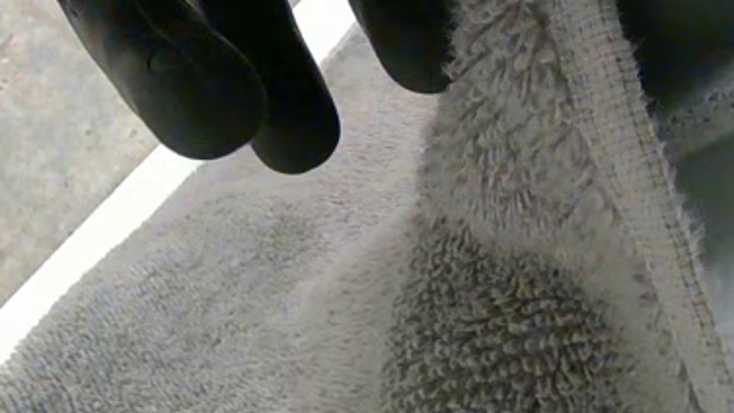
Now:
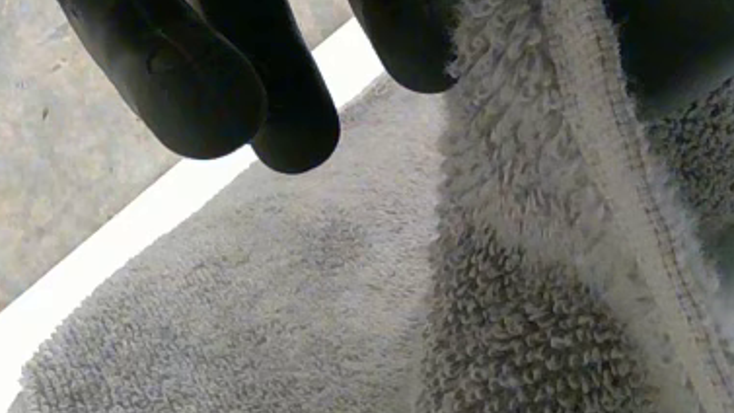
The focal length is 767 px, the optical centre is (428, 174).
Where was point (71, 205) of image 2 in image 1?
[29, 225]
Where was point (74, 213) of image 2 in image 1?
[34, 233]
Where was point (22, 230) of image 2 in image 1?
out of view
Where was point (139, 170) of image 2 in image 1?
[94, 183]
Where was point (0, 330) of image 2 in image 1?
out of view
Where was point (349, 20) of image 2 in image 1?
hidden
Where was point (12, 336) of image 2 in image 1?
out of view
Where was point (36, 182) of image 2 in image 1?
out of view
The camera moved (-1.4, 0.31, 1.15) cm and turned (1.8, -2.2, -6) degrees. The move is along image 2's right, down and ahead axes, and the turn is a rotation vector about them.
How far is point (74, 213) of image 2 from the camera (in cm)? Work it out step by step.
Same point in image 1: (34, 233)
Lens distortion: small
Corrected for the turn = (34, 233) rotated by (-1.8, 2.2, 6) degrees = (65, 217)
Shift in x = 65 - 74 = -9 px, too small to triangulate
Estimated depth ≈ 63.7 cm
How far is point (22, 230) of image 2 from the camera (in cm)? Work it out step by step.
Same point in image 1: out of view, so can't triangulate
Estimated depth ≈ 62.0 cm
